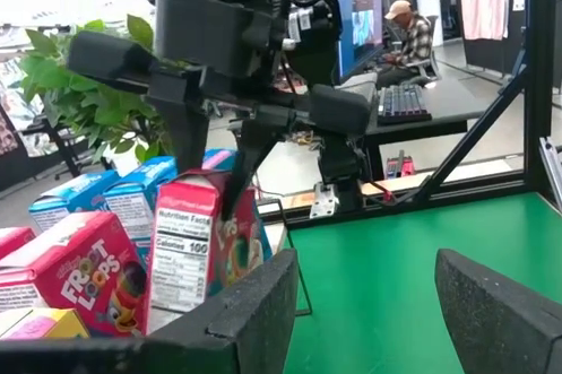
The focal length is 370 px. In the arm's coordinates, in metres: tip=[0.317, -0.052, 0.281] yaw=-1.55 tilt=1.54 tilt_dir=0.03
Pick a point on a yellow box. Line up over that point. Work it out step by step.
Yellow box: at (23, 322)
Spot straight below the gripper: below the image
Offset right in the image: about -0.141 m
Offset up in the image: about 0.022 m
Image right, in the arm's axes = (cos(yaw), sin(yaw)) = (cos(-1.55), sin(-1.55)) = (0.021, -1.000)
Image up, in the arm's axes = (-sin(yaw), cos(yaw)) = (1.000, 0.021)
Move = offset right * image right + offset up * image up = -0.141 * (0.021, -1.000) + 0.022 * (1.000, 0.021) = (0.019, 0.141) m
Goal = tip + move = (0.317, -0.052) + (0.019, 0.141) = (0.336, 0.089) m
Distance to move = sqrt(0.019^2 + 0.141^2) = 0.142 m
Already lined up (within 0.02 m)? 0.142 >= 0.02, so no
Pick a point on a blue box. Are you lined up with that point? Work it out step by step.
Blue box: at (74, 197)
Spot straight below the gripper: below the image
Offset right in the image: about -0.245 m
Offset up in the image: about 0.199 m
Image right, in the arm's axes = (cos(yaw), sin(yaw)) = (cos(-1.55), sin(-1.55)) = (0.021, -1.000)
Image up, in the arm's axes = (-sin(yaw), cos(yaw)) = (1.000, 0.021)
Move = offset right * image right + offset up * image up = -0.245 * (0.021, -1.000) + 0.199 * (1.000, 0.021) = (0.194, 0.249) m
Goal = tip + move = (0.317, -0.052) + (0.194, 0.249) = (0.511, 0.197) m
Distance to move = sqrt(0.194^2 + 0.249^2) = 0.316 m
Lined up (within 0.02 m)? 0.316 >= 0.02, so no
